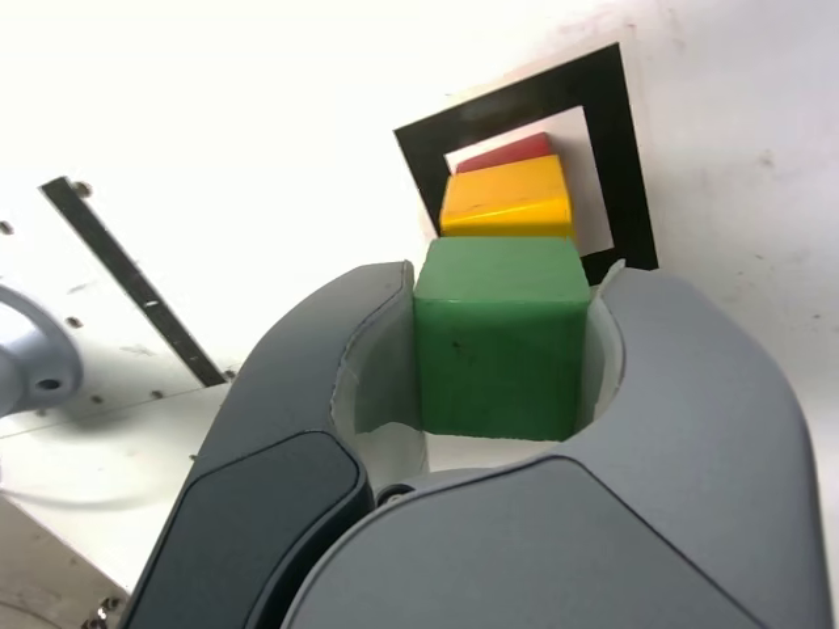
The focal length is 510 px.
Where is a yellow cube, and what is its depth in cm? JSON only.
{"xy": [519, 197], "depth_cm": 16.1}
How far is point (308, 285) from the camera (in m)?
0.28
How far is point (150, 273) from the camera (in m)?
0.29
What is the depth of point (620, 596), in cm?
4.9
